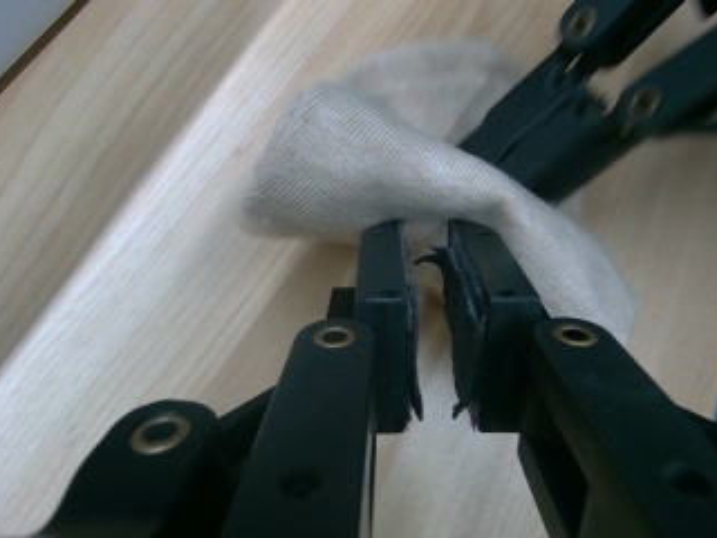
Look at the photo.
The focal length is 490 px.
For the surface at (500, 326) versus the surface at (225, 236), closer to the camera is the surface at (500, 326).
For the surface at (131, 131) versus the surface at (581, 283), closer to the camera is the surface at (581, 283).
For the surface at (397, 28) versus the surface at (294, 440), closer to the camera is the surface at (294, 440).
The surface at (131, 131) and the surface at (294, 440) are 12 cm apart.
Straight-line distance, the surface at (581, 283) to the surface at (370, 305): 5 cm.
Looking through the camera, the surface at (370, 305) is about 7 cm away.
